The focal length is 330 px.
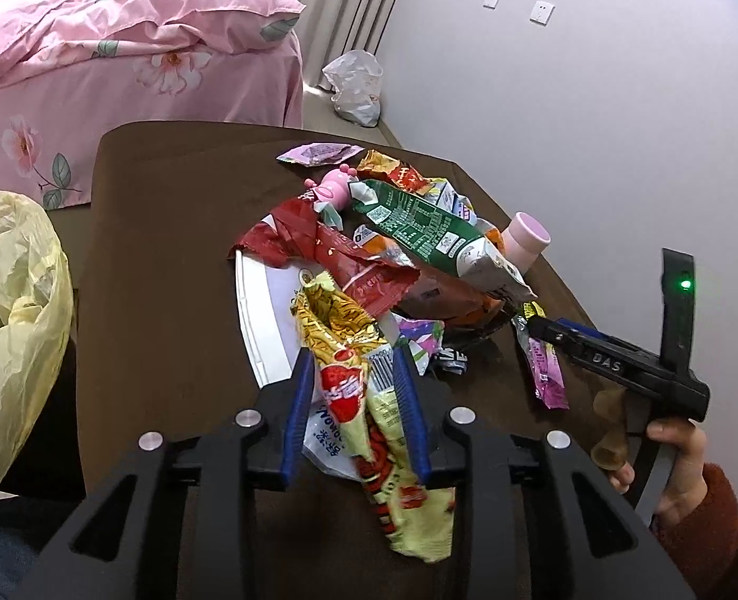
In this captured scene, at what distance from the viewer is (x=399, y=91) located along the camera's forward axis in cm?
150.6

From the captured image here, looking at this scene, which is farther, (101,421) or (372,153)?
(372,153)

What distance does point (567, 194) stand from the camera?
728mm

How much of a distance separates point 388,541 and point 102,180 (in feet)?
1.11

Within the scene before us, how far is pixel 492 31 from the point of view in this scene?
2.765ft

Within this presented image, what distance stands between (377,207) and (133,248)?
18.4 cm

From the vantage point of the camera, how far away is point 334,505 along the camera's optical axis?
0.448 feet

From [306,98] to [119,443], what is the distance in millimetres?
2098

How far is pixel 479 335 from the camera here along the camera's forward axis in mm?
229

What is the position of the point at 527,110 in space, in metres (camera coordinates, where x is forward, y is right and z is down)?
(0.807, 0.513, -0.585)

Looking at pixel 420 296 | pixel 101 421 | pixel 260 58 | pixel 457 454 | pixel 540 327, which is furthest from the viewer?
pixel 260 58

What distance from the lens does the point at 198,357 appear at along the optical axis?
0.16 m

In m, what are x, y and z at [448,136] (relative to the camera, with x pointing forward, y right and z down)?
(1.190, 0.336, -0.669)

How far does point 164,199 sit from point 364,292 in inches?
7.13

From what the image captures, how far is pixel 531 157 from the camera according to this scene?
0.83 meters

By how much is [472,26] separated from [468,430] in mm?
1498

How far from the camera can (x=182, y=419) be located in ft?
0.43

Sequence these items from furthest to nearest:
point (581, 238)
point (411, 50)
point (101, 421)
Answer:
point (411, 50), point (581, 238), point (101, 421)

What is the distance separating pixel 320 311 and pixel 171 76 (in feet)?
1.38

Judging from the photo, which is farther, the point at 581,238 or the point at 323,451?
the point at 581,238

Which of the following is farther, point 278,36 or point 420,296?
point 278,36

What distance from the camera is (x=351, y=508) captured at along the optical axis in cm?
13.9

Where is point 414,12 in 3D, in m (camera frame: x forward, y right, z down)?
(1.276, 0.293, -1.609)
